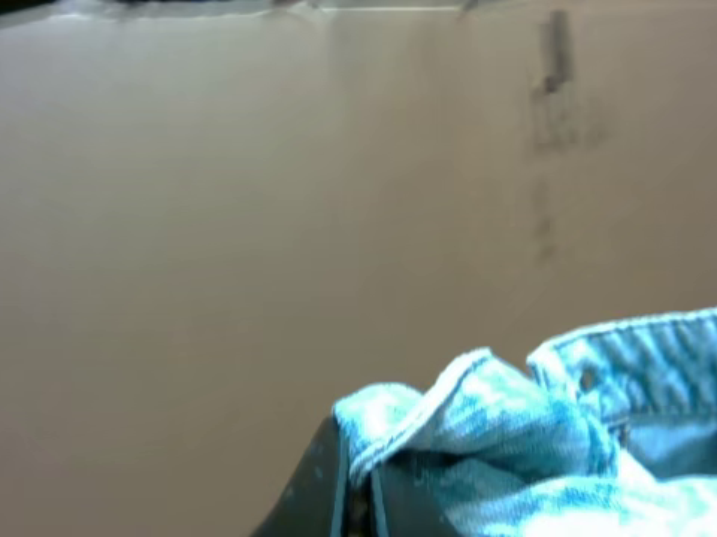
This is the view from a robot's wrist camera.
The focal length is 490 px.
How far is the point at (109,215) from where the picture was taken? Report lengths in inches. 13.1in.
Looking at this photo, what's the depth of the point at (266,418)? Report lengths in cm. About 37.8cm.
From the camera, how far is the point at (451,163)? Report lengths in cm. The depth is 42.4cm.
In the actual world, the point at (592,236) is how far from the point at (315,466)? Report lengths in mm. Estimated: 479mm.
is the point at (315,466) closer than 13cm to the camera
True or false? True
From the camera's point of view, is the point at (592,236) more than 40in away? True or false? False
